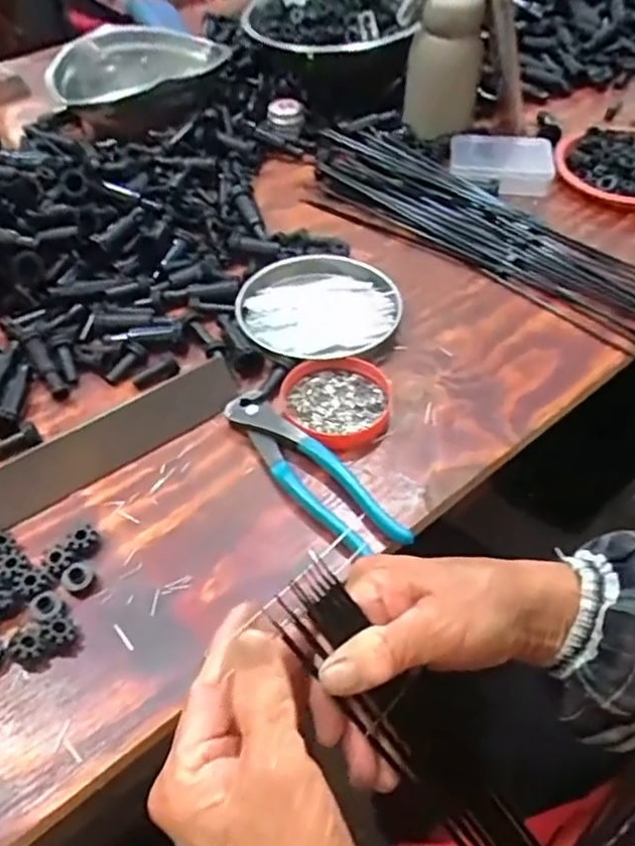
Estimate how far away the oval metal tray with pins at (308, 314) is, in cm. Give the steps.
Edges: (234, 306), (403, 306)
True span parallel to the image plane ≈ 14.3 cm
Apparent span = 403 - 234 = 169 px
Focal length ≈ 650 px
Distance = focal length * true span / apparent span = 650 * 14.3 / 169 = 55.0 cm
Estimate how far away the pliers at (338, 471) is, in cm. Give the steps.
Edges: (231, 401), (413, 535)
True span parallel to the image plane ≈ 15.1 cm
Apparent span = sqrt((413 - 231)^2 + (535 - 401)^2) = 226 px
Distance = focal length * true span / apparent span = 650 * 15.1 / 226 = 43.4 cm
